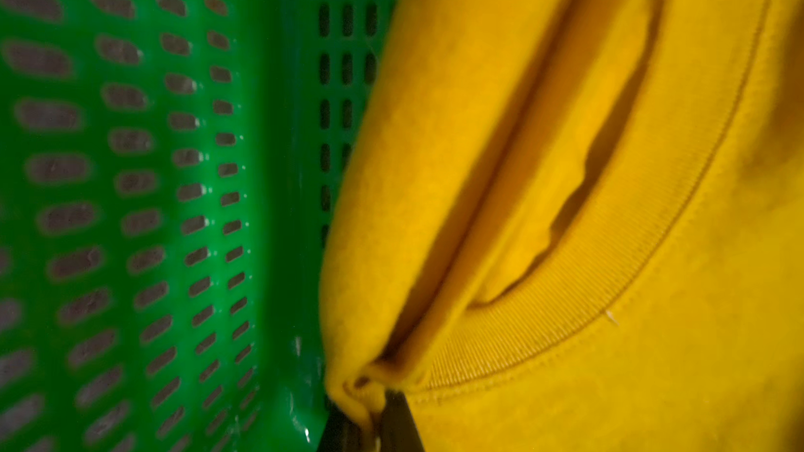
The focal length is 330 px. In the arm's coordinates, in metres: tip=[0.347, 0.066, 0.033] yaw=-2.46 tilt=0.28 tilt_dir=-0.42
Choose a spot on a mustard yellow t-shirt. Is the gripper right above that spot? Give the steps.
Mustard yellow t-shirt: pixel (665, 404)
Going straight down, the gripper lands at: (370, 398)
Offset right in the image ≈ 0.094 m
Offset up in the image ≈ -0.011 m
Image right, in the arm's axes = (cos(yaw), sin(yaw)) = (cos(-2.46), sin(-2.46)) = (-0.777, -0.630)
Image up, in the arm's axes = (-sin(yaw), cos(yaw)) = (0.630, -0.777)
Move = offset right · image right + offset up · image up = 0.094 · (-0.777, -0.630) + (-0.011) · (0.630, -0.777) = (-0.080, -0.051) m
New position = tip + move = (0.347, 0.066) + (-0.080, -0.051) = (0.267, 0.015) m
Distance to move = √((-0.080)² + (-0.051)²) = 0.095 m
Lined up (within 0.02 m)? 0.095 ≥ 0.02, so no
